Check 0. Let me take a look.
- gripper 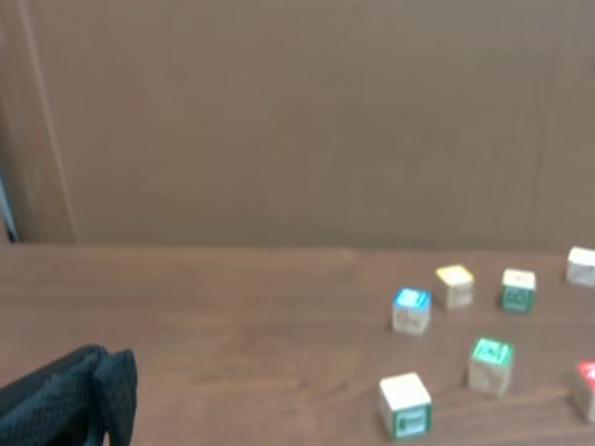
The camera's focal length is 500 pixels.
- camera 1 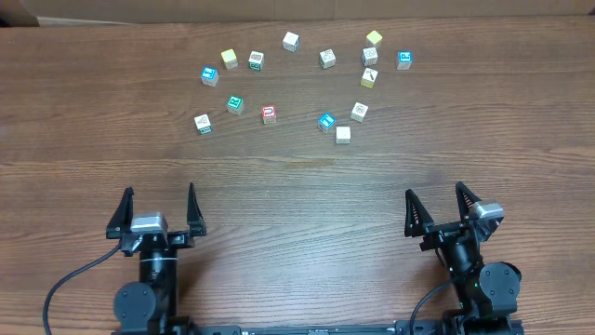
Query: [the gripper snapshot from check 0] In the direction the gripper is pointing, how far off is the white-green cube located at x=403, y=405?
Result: roughly 7.3 inches
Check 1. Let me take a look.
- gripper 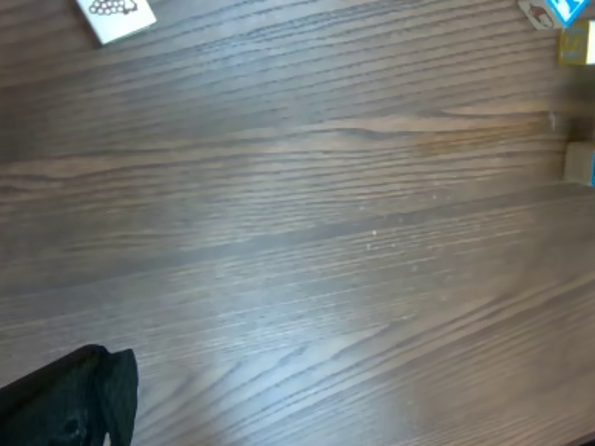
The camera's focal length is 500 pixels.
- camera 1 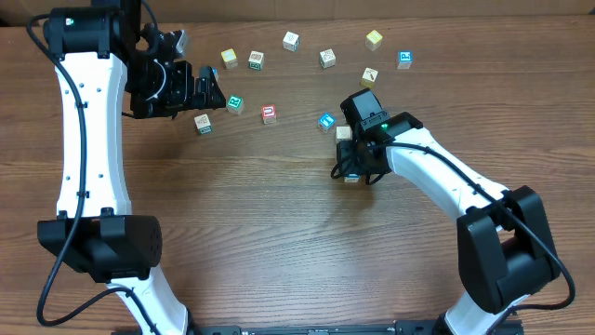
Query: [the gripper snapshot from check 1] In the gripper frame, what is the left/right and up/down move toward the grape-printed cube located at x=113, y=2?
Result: left: 4.8 inches, then up: 2.0 inches
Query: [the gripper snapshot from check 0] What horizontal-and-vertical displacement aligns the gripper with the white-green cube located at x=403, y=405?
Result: right: 1.3 inches, then down: 8.6 inches
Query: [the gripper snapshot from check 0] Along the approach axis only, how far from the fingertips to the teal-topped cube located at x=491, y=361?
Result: roughly 9.1 inches
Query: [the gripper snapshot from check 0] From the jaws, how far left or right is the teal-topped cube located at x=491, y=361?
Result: right: 4.2 inches
